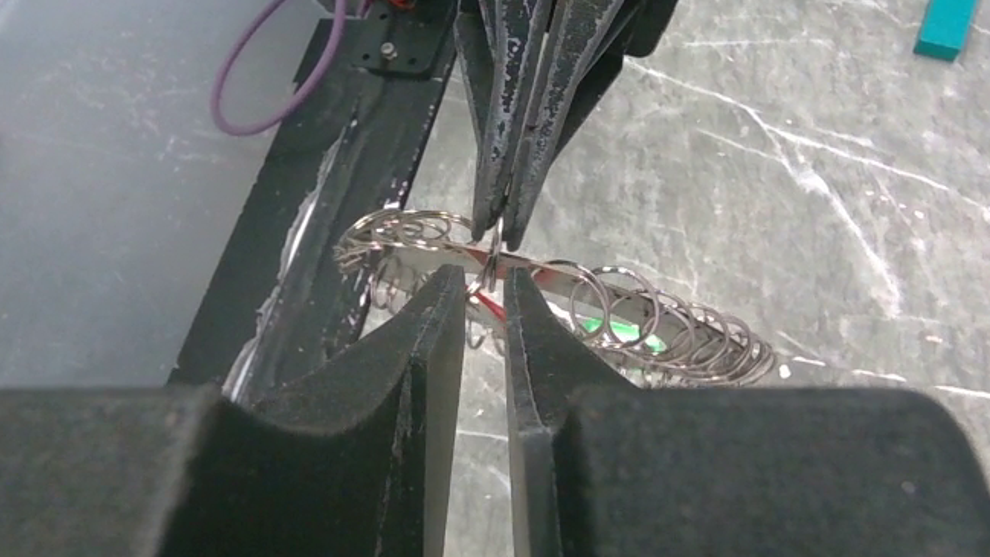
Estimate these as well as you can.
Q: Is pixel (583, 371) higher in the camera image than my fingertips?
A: No.
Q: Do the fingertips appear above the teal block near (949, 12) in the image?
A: No.
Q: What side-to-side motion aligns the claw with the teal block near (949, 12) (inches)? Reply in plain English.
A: The TCP must translate sideways to align with the teal block near (949, 12), by 11.8 in to the right.
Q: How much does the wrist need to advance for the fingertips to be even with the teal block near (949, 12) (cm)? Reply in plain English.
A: Moving straight along its axis, the tool tip reaches the level of the teal block near (949, 12) after 29.5 cm.
